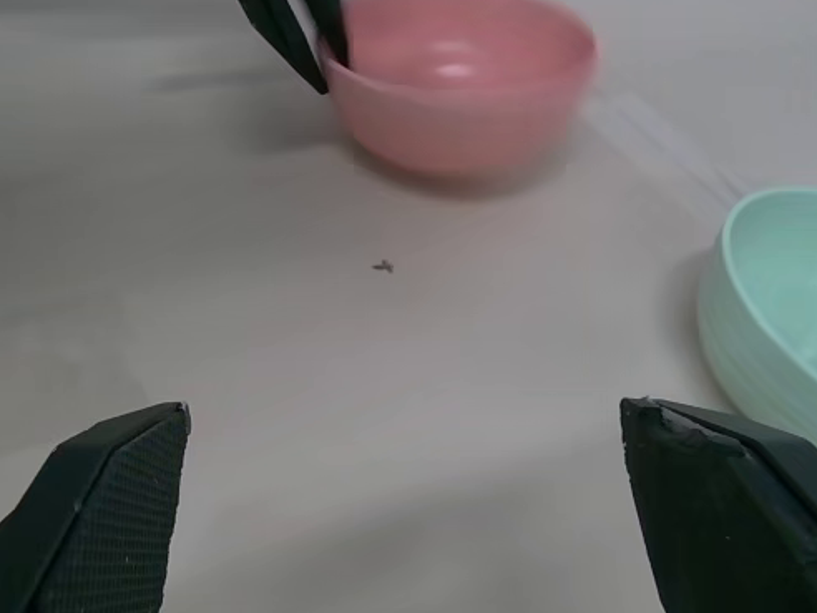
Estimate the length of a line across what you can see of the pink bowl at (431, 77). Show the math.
True size ≈ 11.7 cm
Edges: (326, 72), (587, 86)
Size in pixels = √((587 − 326)² + (86 − 72)²) = 261 px
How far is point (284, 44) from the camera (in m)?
0.279
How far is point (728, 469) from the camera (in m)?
0.071
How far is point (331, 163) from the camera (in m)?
0.319
